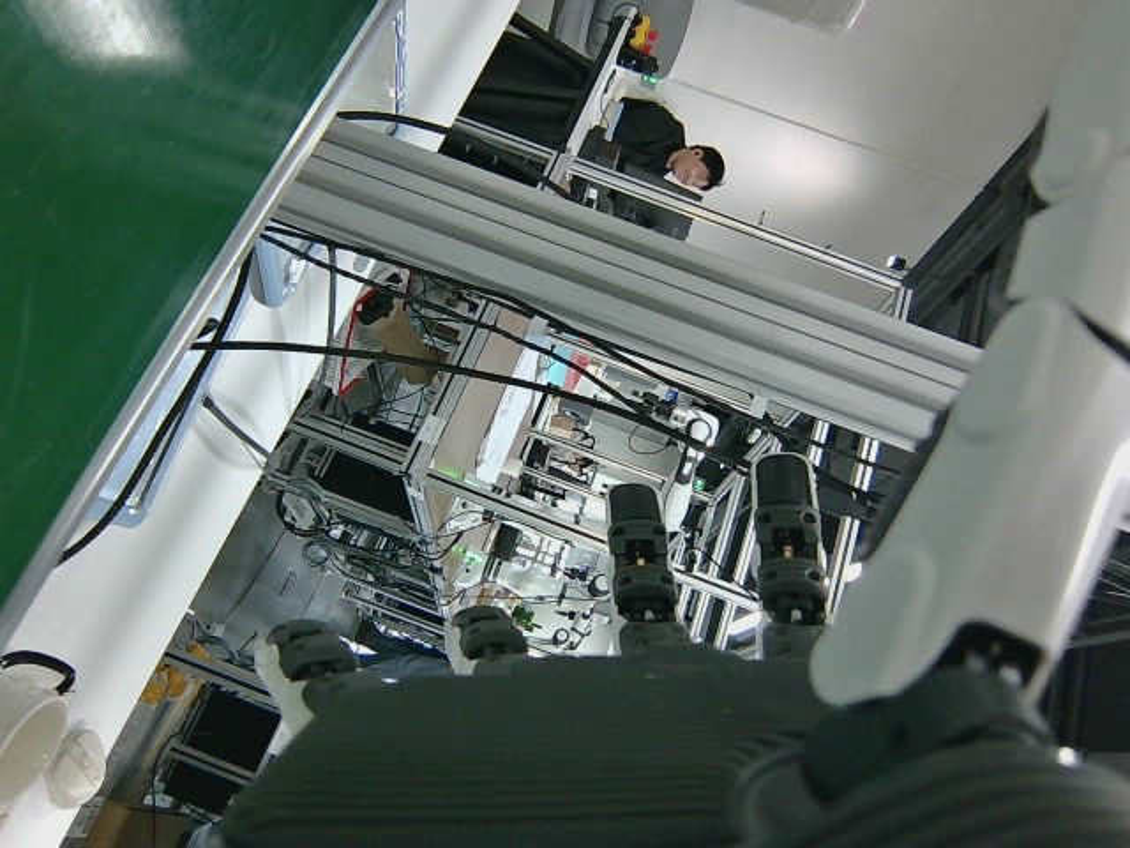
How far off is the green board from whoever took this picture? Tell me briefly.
The depth is 215 millimetres.

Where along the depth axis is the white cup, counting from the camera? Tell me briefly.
It's roughly 636 millimetres from the lens.

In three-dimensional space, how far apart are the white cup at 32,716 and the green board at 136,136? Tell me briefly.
That's roughly 601 millimetres.

